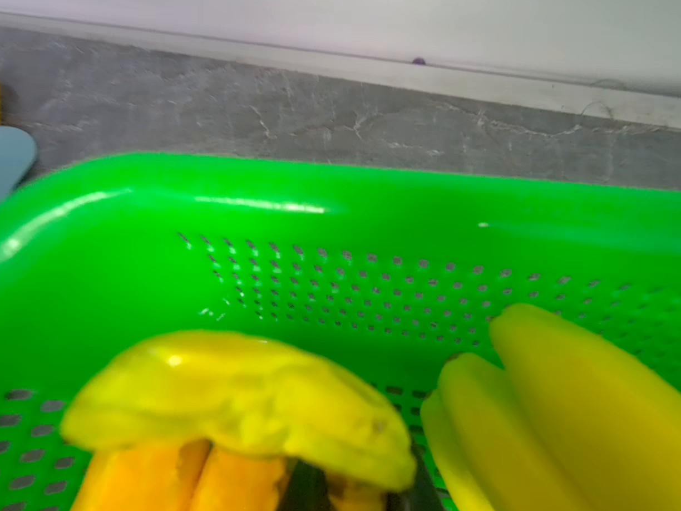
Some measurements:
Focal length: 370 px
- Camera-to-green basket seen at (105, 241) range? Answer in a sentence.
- The green basket seen at (105, 241) appears at a camera distance of 0.118 m.
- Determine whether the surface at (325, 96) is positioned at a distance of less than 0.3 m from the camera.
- yes
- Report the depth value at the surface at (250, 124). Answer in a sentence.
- The surface at (250, 124) appears at a camera distance of 0.223 m.
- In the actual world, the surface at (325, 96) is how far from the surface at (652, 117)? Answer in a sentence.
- The Euclidean distance from the surface at (325, 96) to the surface at (652, 117) measures 0.180 m.
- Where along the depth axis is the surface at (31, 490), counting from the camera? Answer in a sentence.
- From the lens, the surface at (31, 490) is about 0.129 m away.
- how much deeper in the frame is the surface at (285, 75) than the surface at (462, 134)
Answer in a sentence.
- Measured from the camera, the surface at (285, 75) sits behind the surface at (462, 134) by 0.031 m.
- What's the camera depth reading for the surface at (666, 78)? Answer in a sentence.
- The surface at (666, 78) sits 0.194 m from the camera.
